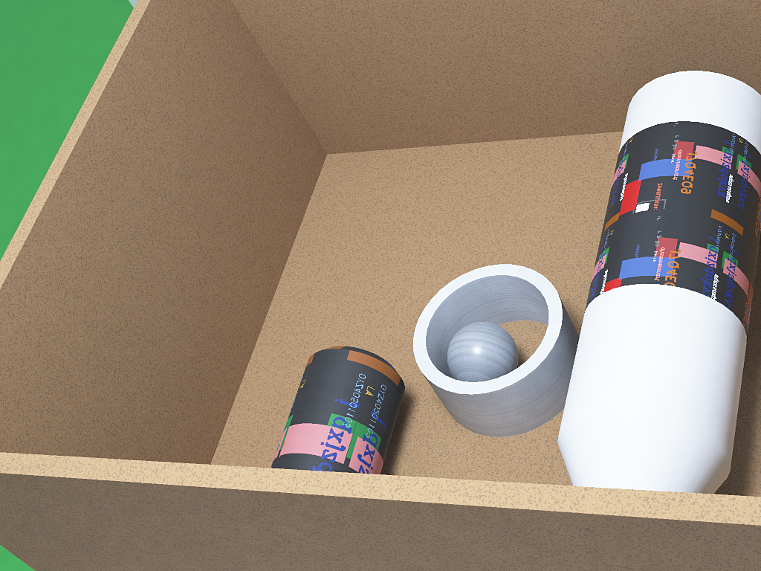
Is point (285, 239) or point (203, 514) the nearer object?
point (203, 514)

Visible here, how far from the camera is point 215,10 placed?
831 millimetres

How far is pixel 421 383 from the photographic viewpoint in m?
0.789

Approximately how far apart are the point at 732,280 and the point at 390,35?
297 millimetres

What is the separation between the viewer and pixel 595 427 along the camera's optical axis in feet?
2.040

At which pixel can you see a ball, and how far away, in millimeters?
(481, 353), 734 millimeters

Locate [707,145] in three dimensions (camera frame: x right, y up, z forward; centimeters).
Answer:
(18.3, 7.8, 70.2)

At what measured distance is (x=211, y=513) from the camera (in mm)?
542

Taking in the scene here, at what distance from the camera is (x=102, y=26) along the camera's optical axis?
9.276 ft

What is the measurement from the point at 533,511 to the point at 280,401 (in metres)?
0.393

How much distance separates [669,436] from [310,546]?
0.187 meters

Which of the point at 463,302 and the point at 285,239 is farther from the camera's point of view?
the point at 285,239

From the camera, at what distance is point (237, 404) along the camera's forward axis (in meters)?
0.840

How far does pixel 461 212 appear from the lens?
866 mm

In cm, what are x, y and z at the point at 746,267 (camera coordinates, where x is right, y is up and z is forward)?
(19.8, 1.0, 67.8)

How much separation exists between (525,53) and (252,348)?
271mm

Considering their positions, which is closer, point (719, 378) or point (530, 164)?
point (719, 378)

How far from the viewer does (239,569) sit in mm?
594
